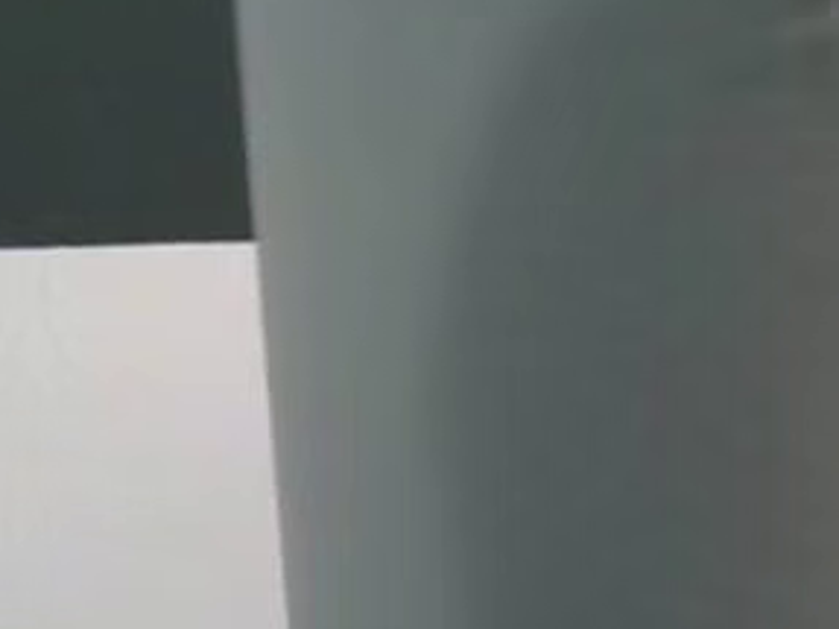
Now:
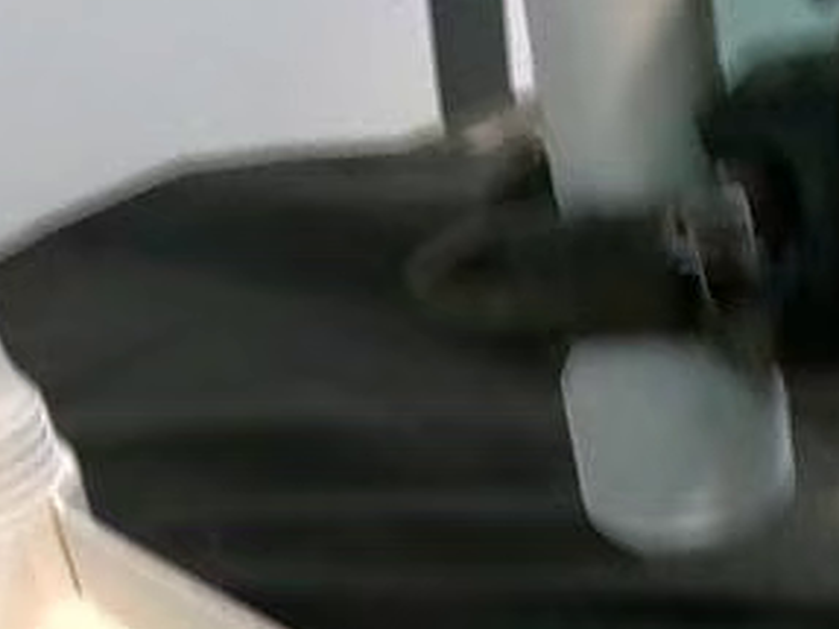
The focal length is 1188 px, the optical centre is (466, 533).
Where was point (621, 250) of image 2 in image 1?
out of view
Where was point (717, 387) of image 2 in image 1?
out of view
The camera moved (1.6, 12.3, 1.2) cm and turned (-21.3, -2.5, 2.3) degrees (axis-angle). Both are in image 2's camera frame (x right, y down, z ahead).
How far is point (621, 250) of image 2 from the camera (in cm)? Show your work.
Match in image 1: out of view, so can't triangulate
Estimated depth ~ 21.0 cm
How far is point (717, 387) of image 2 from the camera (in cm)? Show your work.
Match in image 1: out of view, so can't triangulate
Estimated depth ~ 23.4 cm
